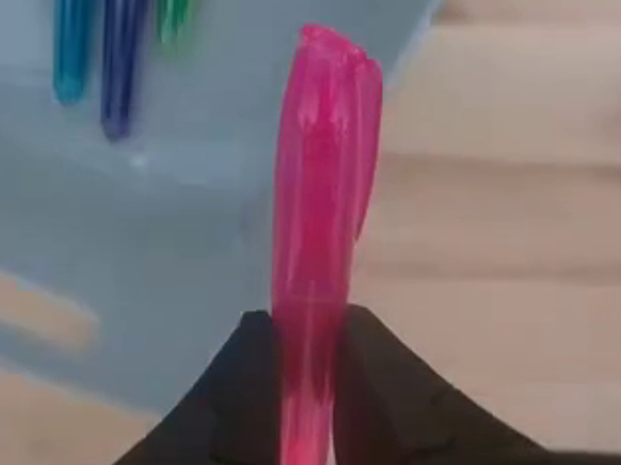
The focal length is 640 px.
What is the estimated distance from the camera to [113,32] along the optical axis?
7.37 inches

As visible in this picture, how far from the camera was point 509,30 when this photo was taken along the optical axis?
20.7 cm

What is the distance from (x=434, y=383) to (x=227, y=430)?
0.03 meters

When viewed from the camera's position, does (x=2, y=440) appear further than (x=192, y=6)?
Yes

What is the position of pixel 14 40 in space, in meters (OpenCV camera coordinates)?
(-0.093, -0.060, 0.190)

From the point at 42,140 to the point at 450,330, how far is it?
16.8cm

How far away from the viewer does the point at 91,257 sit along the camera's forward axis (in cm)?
22.4

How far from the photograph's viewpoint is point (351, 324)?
0.10m

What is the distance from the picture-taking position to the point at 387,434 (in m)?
0.07

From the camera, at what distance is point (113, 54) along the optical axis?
0.19 meters

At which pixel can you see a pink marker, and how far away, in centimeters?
(322, 245), 9.7 centimeters

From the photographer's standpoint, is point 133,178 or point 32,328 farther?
point 32,328

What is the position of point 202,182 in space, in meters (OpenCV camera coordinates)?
(-0.038, -0.017, 0.216)

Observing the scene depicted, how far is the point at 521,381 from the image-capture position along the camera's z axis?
272 mm

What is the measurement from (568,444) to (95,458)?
8.15 inches

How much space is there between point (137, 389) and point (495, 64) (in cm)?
18.1

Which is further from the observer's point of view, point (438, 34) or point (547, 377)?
point (547, 377)

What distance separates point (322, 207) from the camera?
95 millimetres
